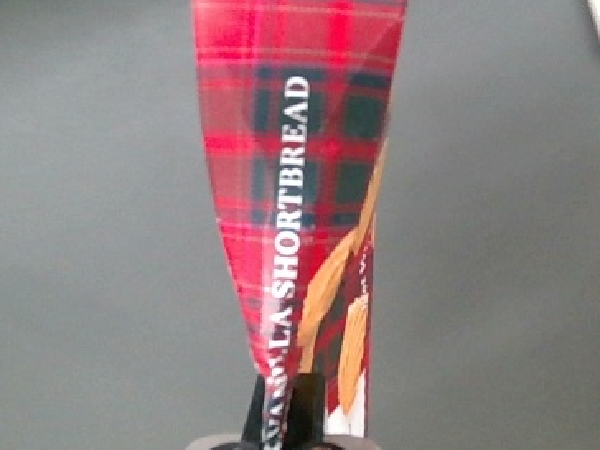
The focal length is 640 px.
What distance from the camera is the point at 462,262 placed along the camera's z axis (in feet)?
2.140

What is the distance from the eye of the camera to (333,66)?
0.391 ft

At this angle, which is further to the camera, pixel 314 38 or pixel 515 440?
pixel 515 440

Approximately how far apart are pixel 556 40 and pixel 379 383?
392 mm

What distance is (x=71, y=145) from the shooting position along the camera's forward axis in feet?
2.031

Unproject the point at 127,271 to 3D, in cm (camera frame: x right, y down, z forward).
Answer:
(-17.1, 4.5, 65.2)

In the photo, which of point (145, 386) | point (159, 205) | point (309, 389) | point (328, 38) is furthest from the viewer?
point (145, 386)

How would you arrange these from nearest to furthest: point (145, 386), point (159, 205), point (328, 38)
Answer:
point (328, 38) → point (159, 205) → point (145, 386)

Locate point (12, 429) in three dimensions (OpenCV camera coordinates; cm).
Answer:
(-30.1, 21.4, 69.4)

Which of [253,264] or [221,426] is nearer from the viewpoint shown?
[253,264]

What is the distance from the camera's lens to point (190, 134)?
2.026ft

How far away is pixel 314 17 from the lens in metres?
0.118

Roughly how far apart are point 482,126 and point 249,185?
536mm

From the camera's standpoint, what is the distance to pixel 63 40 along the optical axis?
59.4cm

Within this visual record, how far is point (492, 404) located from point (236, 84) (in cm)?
65.3

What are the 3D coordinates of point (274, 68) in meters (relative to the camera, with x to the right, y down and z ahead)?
(-0.005, -0.030, 0.120)

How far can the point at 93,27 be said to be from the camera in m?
0.591

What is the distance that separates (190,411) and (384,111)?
62.2cm

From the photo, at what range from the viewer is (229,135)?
12.4 centimetres

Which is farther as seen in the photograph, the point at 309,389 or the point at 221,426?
the point at 221,426

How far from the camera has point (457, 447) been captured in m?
0.707

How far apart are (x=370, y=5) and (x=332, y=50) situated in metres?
0.011
